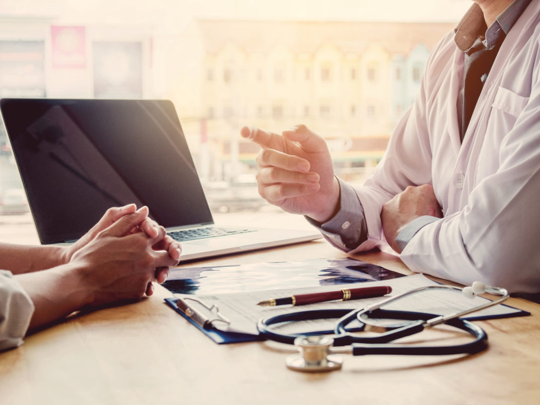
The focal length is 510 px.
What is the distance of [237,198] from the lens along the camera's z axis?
2313 mm

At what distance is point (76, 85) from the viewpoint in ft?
7.16

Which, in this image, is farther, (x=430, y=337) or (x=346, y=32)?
(x=346, y=32)

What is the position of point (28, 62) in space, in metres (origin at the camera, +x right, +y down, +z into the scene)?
(-1.02, -0.59, 2.16)

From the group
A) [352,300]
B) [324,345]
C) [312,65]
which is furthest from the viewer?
[312,65]

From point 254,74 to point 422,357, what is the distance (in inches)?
82.8

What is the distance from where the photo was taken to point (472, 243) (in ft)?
2.56

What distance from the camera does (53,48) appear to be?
218 cm

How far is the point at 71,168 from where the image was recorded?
1.19 m

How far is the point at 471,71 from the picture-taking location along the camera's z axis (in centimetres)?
112

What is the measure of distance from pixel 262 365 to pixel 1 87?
6.88 ft

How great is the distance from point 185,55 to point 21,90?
27.7 inches

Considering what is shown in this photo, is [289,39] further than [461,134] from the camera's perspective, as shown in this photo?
Yes

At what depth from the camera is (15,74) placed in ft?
7.06

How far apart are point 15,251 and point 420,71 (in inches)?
88.4

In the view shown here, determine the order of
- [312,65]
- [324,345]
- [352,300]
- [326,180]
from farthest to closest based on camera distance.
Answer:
[312,65], [326,180], [352,300], [324,345]

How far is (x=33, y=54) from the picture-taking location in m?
2.17

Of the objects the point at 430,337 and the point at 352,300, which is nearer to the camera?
the point at 430,337

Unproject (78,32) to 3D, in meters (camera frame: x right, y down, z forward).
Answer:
(-0.81, -0.72, 2.17)

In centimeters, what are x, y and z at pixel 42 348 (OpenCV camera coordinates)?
(-24, 15, 54)

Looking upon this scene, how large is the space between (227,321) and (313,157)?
0.56 m

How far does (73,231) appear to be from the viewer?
1.14 m

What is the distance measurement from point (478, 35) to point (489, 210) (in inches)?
24.2
